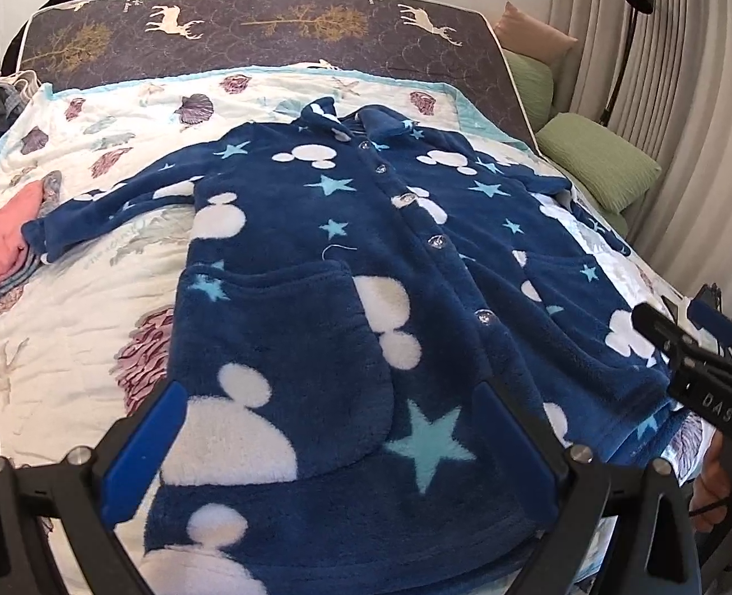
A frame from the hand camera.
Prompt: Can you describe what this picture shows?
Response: A dark blue, long-sleeved fleece garment with buttons and pockets is spread out on a patterned bed cover, with green cushions and pale curtains to the right and black and blue gripper jaws in the foreground.

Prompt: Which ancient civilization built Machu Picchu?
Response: Machu Picchu was built by the Inca civilization.

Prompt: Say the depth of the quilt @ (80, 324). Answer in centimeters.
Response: 22.0 centimetres

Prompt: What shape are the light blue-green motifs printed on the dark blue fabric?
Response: They are five-pointed stars.

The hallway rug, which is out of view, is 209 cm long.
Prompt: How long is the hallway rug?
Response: The hallway rug is 209 cm long.

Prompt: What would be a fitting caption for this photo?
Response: A cozy printed garment laid out on a bed, seen from between a gripper's jaws.

